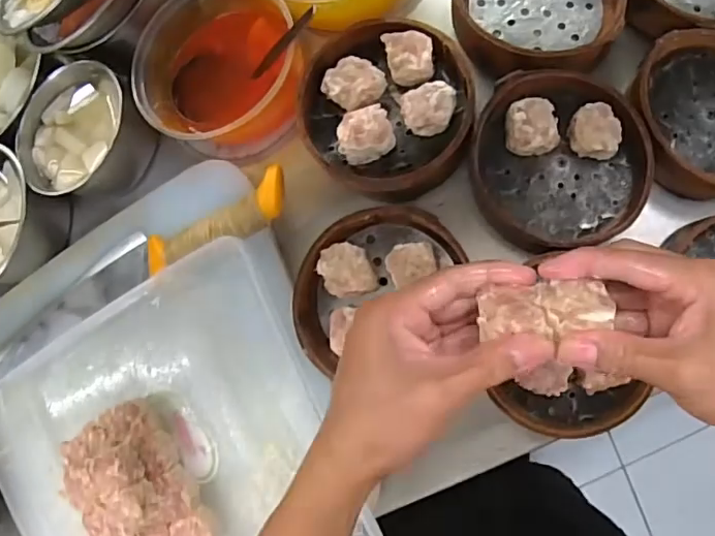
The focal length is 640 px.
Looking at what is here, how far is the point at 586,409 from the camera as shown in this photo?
0.471m

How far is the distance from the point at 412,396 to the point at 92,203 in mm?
445

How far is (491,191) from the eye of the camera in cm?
49.2

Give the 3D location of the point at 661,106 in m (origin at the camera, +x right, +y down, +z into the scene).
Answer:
(0.247, -0.146, 0.484)

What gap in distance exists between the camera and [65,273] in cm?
57.3

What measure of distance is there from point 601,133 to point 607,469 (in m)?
1.020

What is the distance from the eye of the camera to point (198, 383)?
53.7 cm

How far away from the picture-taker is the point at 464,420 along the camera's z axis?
1.751 feet

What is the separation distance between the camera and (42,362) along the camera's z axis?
1.840 feet

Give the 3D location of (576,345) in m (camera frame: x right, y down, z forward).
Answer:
(0.110, 0.038, 0.306)

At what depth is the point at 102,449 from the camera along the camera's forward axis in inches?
19.94

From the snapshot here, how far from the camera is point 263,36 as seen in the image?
0.550m

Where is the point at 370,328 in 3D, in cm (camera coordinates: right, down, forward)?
(0.6, 3.1, 32.8)

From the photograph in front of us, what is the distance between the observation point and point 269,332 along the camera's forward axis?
1.717 feet
